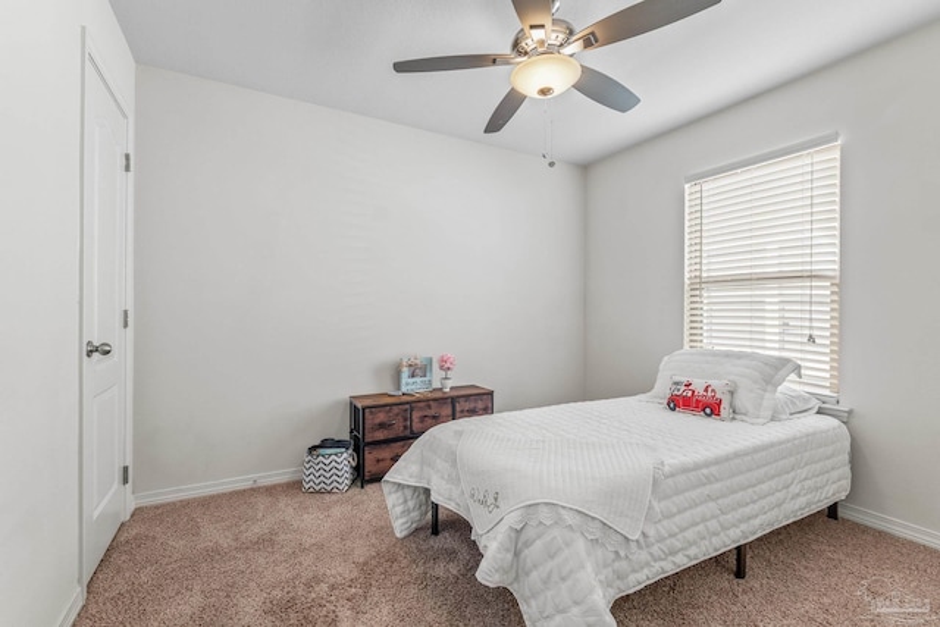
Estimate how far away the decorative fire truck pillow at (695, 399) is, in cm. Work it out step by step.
Endpoints: (666, 398), (732, 409)
Real span ≈ 38.8 cm
Span in pixels = √((732 - 666)² + (409 - 398)²) = 67 px
Focal length ≈ 460 px
Distance = focal length × real span / span in pixels = 460 × 38.8 / 67 = 266.4 cm
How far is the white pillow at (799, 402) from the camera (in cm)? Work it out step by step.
Endpoints: (774, 402), (821, 402)
Real span ≈ 26.5 cm
Span in pixels = 821 - 774 = 47 px
Distance = focal length × real span / span in pixels = 460 × 26.5 / 47 = 259.4 cm
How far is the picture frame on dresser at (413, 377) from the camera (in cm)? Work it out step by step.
Endpoints: (415, 356), (415, 393)
Real span ≈ 27.7 cm
Span in pixels = 393 - 356 = 37 px
Distance = focal length × real span / span in pixels = 460 × 27.7 / 37 = 344.4 cm
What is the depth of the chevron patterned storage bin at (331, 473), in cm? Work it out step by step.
Endpoints: (301, 471), (354, 471)
Real span ≈ 33.9 cm
Span in pixels = 354 - 301 = 53 px
Distance = focal length × real span / span in pixels = 460 × 33.9 / 53 = 294.2 cm
